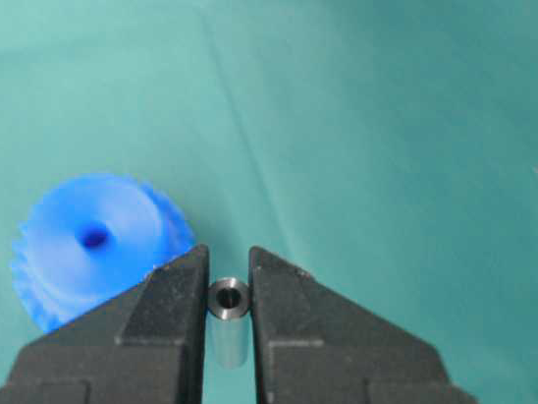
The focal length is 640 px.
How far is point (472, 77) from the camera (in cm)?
35.5
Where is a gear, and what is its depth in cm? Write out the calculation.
Pixel: (95, 256)
Endpoints: (13, 282), (164, 195)
Size in pixels = √((164 - 13)² + (282 - 195)²) = 174 px
True size ≈ 7.5 cm
Distance from the camera = focal length · true size / size in pixels = 640 · 7.5 / 174 = 27.6 cm
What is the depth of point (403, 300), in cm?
29.6
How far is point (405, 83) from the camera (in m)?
0.35
